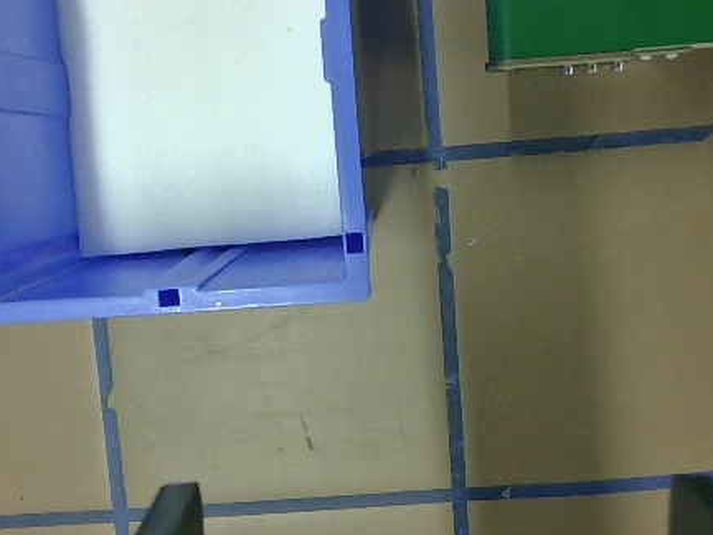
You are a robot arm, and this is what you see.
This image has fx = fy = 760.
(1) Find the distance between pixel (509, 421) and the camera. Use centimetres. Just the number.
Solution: 52.7
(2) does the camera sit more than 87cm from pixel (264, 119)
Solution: no
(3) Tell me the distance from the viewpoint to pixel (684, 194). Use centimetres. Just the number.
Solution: 49.4
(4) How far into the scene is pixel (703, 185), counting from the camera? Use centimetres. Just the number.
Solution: 49.3
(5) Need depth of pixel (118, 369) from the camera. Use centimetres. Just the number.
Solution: 53.6
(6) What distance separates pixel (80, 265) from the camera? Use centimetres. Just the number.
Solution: 47.5
